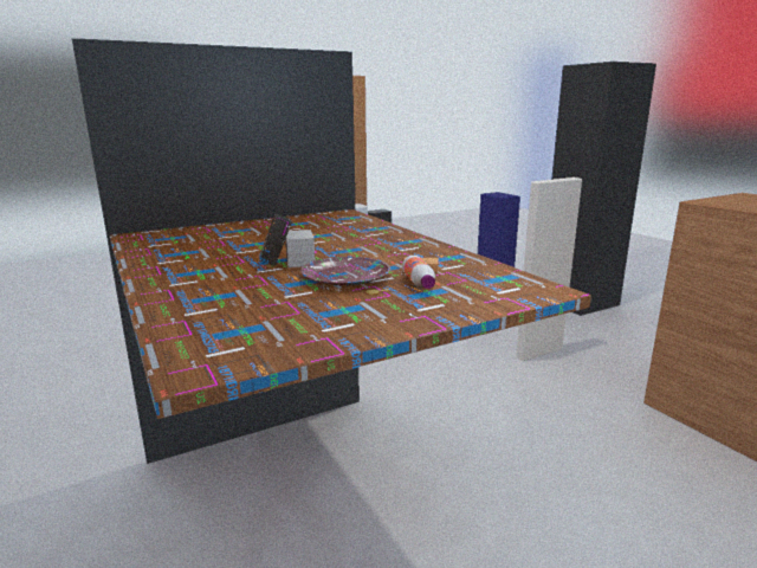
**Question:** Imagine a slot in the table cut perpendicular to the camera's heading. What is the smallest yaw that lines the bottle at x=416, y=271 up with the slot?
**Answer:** 78 degrees.

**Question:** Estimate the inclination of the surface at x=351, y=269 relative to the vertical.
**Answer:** 88 degrees.

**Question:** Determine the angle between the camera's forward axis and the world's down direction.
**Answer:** 71 degrees.

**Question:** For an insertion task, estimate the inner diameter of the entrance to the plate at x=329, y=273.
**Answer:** 8.2 in.

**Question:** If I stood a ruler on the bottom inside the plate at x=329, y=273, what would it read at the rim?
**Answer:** 0.6 in.

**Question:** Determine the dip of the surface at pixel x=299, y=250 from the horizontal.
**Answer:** 90 degrees.

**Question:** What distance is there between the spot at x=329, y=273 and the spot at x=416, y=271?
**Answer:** 9.2 in.

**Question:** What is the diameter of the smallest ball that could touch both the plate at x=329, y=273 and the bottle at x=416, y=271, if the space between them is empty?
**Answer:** 1.1 in.

